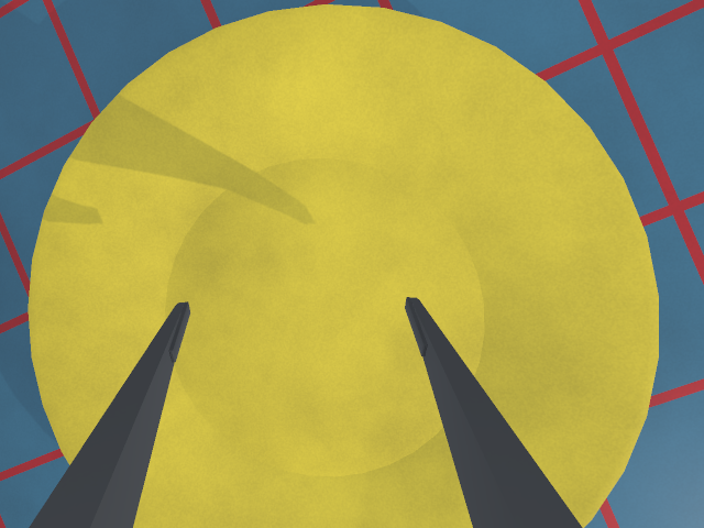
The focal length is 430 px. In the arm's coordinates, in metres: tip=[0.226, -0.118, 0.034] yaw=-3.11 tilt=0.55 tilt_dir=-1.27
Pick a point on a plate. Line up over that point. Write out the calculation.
Plate: at (319, 261)
Spot straight below the gripper: (308, 294)
Error right in the picture ≈ 0.004 m
Error up in the picture ≈ 0.013 m
Picture right, in the arm's axes = (cos(yaw), sin(yaw)) = (cos(-3.11), sin(-3.11)) = (-1.000, -0.032)
Picture up, in the arm's axes = (-sin(yaw), cos(yaw)) = (0.032, -1.000)
Move = error right × picture right + error up × picture up = 0.004 × (-1.000, -0.032) + 0.013 × (0.032, -1.000) = (-0.004, -0.013) m
New position = tip + move = (0.226, -0.118) + (-0.004, -0.013) = (0.222, -0.131) m
Length of the move = √((-0.004)² + (-0.013)²) = 0.014 m
Lined up already (within 0.02 m)? 0.014 < 0.02, so yes
